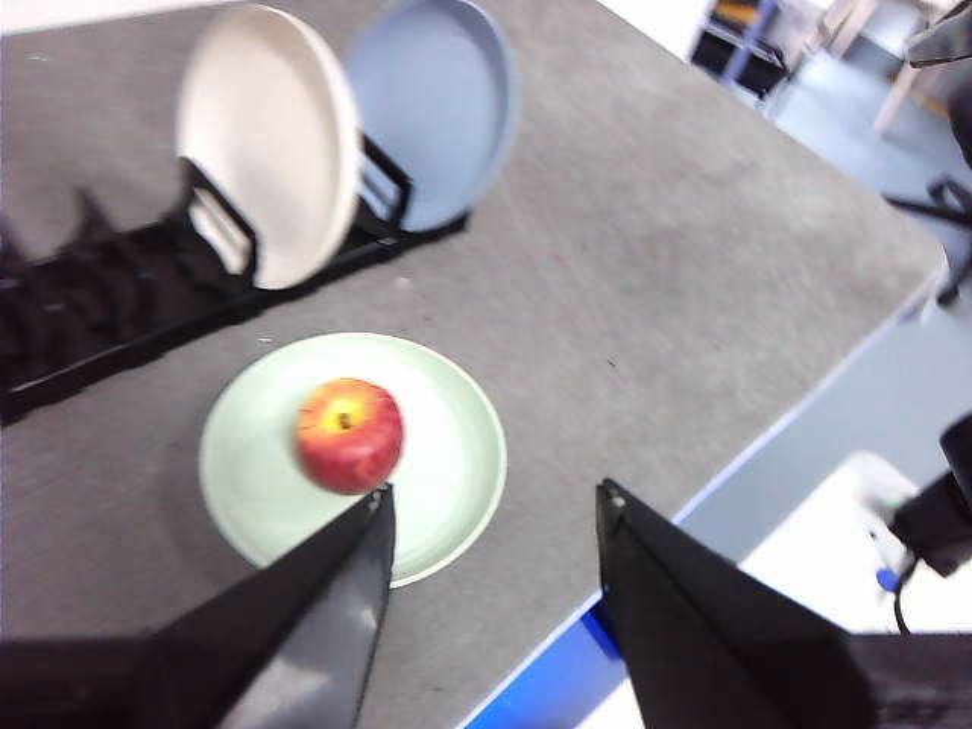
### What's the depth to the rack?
489mm

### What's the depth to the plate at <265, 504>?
449mm

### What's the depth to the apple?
431mm

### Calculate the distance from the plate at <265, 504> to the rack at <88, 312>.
192mm

